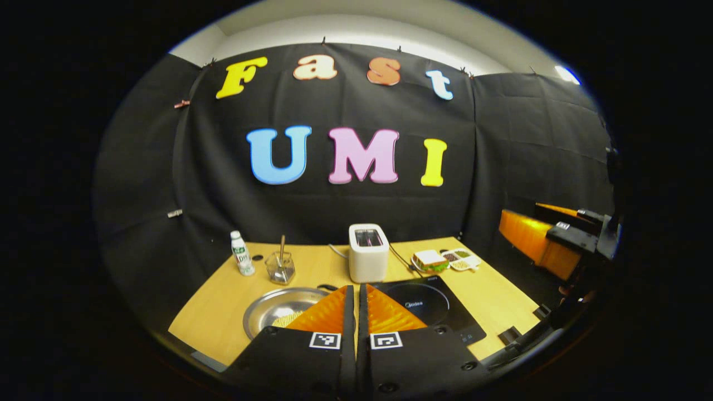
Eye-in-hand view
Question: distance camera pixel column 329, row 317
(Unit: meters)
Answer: 0.088 meters

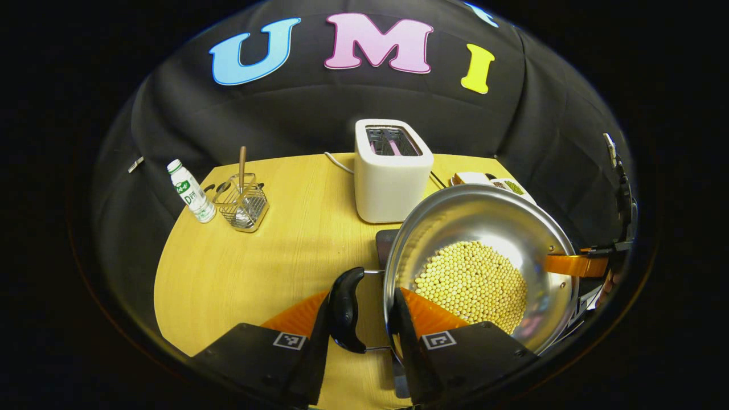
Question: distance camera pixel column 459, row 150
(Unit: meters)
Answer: 0.738 meters

